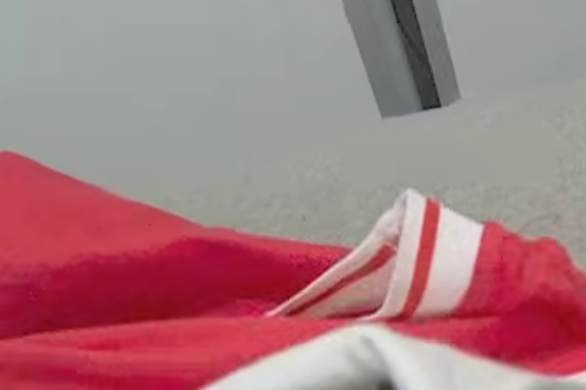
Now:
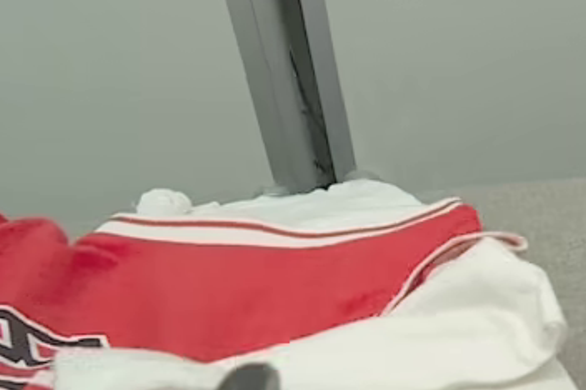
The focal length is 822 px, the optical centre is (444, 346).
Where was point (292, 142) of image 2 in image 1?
[393, 72]
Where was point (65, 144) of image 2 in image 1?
[179, 99]
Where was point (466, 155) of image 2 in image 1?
[569, 66]
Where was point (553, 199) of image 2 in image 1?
out of view
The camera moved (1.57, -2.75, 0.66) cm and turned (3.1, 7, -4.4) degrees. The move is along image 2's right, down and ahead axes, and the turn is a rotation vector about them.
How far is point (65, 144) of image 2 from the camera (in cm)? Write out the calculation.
In image 1: (179, 99)
Lens distortion: small
Without the rotation = (179, 99) rotated by (-3.1, -7, 4.4) degrees = (87, 112)
Parallax in y = 112 - 144 = -32 px
Pixels from centre = 112 - 346 = -234 px
Depth = (focal length × move down - pixels from centre × move ahead) / parallax = (822 × (-2.75) - (-234) × 0.66) / (-32) = (-2260.5 - (-154.44)) / (-32) = -2106.06 / (-32) = 65.8 cm
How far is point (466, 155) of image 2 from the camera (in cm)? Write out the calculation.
In image 1: (569, 66)
Lens distortion: small
Without the rotation = (569, 66) rotated by (-3.1, -7, 4.4) degrees = (485, 124)
Parallax in y = 124 - 155 = -31 px
Pixels from centre = 124 - 346 = -222 px
Depth = (focal length × move down - pixels from centre × move ahead) / parallax = (822 × (-2.75) - (-222) × 0.66) / (-31) = (-2260.5 - (-146.52)) / (-31) = -2113.98 / (-31) = 68.2 cm
